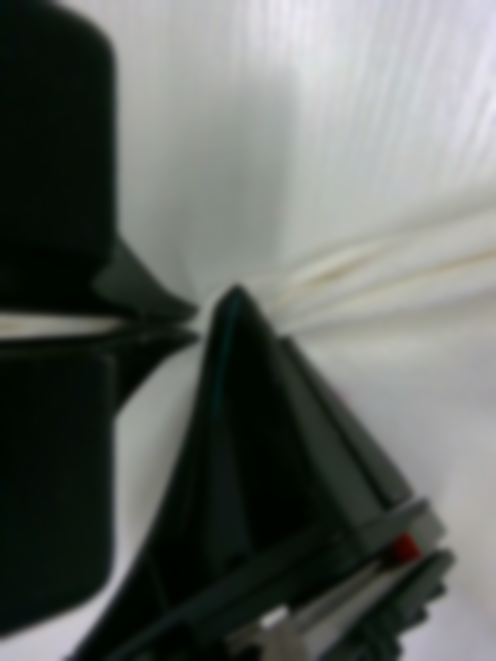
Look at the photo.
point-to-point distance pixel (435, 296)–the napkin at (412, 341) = 1.7 centimeters.
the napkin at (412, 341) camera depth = 12.7 centimeters.
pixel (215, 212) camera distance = 13.2 centimeters.
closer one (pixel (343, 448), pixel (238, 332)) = Pixel (343, 448).
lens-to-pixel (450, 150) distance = 10.7 centimeters.
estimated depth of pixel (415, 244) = 11.4 centimeters.
